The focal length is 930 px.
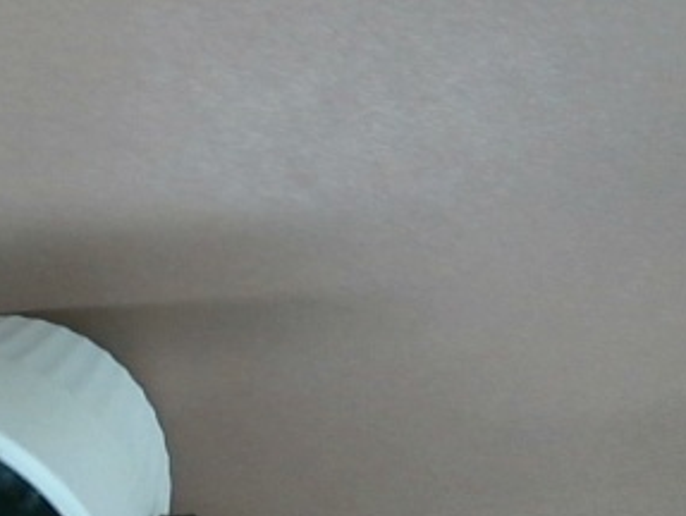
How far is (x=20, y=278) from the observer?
0.195 m

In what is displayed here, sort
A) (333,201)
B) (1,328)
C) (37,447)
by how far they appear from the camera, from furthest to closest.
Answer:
(333,201)
(1,328)
(37,447)

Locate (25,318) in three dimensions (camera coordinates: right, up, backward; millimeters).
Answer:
(-69, -13, -193)

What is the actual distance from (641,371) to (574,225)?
3.7 cm

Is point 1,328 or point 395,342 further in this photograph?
point 395,342

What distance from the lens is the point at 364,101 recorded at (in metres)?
0.205

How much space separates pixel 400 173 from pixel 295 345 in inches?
1.75

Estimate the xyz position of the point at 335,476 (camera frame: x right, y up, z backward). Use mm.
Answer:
(-2, -49, -211)

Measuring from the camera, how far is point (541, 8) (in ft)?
0.687

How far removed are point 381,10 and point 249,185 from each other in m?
0.048

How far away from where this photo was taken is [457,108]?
0.683ft

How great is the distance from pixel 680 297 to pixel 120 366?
12.6 centimetres

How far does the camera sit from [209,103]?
199mm

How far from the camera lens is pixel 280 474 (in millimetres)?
209

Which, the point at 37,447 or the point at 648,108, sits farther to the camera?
the point at 648,108

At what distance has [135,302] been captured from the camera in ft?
0.656

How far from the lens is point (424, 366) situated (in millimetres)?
212

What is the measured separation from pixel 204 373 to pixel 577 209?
3.57 inches

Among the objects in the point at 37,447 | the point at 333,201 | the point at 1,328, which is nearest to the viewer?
the point at 37,447

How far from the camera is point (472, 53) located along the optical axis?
8.18 inches

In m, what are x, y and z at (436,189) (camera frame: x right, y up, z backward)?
(0.020, 0.015, -0.209)

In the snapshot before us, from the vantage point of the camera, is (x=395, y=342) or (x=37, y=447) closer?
(x=37, y=447)

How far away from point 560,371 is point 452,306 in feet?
0.094
